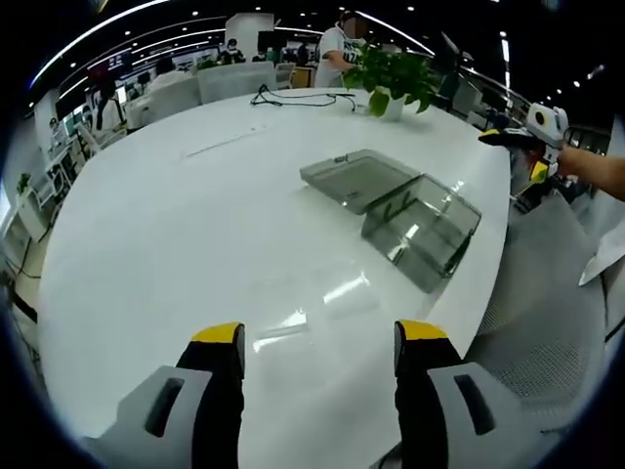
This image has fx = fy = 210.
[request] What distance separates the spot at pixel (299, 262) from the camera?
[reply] 21.5 centimeters
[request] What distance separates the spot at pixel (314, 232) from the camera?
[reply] 24.6 centimeters
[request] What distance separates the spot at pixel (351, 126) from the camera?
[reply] 52.8 centimeters
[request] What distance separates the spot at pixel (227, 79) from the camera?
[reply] 77.7 centimeters
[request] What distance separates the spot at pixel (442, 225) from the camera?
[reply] 27.4 centimeters
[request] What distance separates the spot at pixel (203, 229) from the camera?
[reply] 23.3 centimeters
